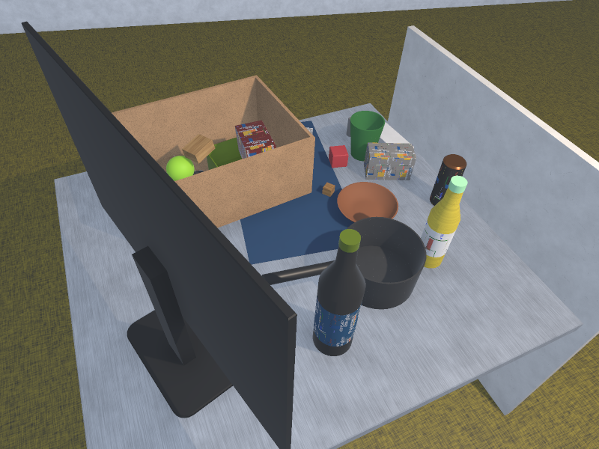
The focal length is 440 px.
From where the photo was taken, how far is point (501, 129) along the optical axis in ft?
3.444

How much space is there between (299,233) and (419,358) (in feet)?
1.237

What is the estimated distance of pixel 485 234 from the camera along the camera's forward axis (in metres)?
1.032

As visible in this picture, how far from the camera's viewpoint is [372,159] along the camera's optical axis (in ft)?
3.600

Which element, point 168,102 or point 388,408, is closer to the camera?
point 388,408

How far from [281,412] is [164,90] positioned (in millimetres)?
2410

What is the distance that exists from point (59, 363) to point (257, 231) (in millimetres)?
923

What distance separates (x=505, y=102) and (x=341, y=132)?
0.441 metres

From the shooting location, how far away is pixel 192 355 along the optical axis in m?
0.788

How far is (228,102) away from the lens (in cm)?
115.8

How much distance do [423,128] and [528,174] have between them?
38.8 cm

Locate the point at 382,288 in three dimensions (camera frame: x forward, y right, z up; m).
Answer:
(0.830, 0.158, -0.121)

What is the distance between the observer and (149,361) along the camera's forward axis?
0.794m

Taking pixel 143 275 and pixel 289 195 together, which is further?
pixel 289 195

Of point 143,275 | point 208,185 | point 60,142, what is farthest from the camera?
point 60,142

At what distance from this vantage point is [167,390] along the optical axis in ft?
2.493

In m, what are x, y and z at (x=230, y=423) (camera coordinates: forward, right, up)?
(0.736, -0.116, -0.333)

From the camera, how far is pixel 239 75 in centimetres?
267.2

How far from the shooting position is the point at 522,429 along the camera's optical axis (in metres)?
1.345

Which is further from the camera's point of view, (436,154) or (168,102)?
(436,154)

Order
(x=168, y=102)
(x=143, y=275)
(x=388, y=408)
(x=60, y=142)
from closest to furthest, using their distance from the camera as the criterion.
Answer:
(x=143, y=275) < (x=388, y=408) < (x=168, y=102) < (x=60, y=142)

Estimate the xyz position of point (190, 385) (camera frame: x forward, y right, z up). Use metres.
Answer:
(0.767, -0.190, -0.280)

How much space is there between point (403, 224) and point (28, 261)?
4.930 feet
